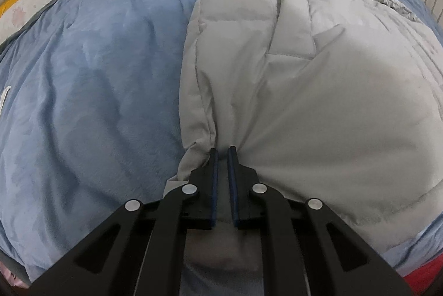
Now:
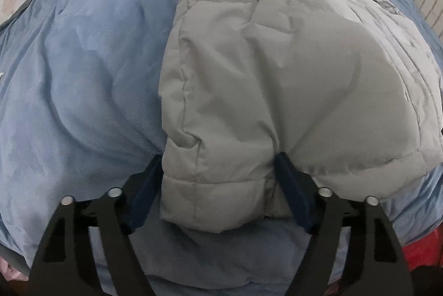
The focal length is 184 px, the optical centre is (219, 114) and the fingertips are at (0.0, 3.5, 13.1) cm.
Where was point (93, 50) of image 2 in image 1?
[99, 70]
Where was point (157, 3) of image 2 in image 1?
[167, 19]
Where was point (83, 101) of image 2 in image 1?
[86, 128]
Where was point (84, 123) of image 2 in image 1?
[86, 155]
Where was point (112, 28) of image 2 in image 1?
[120, 46]
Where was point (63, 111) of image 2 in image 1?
[64, 139]
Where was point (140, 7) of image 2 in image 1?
[150, 23]
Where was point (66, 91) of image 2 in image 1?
[69, 115]
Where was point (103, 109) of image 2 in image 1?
[107, 141]
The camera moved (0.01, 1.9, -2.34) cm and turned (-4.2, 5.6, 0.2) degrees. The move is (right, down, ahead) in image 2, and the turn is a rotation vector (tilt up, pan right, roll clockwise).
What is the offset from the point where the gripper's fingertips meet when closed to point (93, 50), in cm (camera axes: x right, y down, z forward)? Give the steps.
Match in image 1: (99, 70)
Lens distortion: too large to triangulate
Estimated depth ≈ 18.5 cm
Right of the camera ≈ -16.2 cm
Down from the camera ≈ -8.3 cm
Offset = (right, down, depth) − fingertips = (-16.2, -8.3, 18.5) − (0.0, 3.5, 13.1) = (-16.2, -11.8, 5.4) cm
Between the fingers? no
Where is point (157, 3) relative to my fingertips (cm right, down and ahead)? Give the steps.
Match in image 1: (167, 19)
Lens distortion: too large to triangulate
Estimated depth ≈ 23.4 cm
Right of the camera ≈ -9.6 cm
Down from the camera ≈ -17.1 cm
Offset = (right, down, depth) − fingertips = (-9.6, -17.1, 23.4) − (0.0, 3.5, 13.1) = (-9.6, -20.6, 10.3) cm
Between the fingers? no
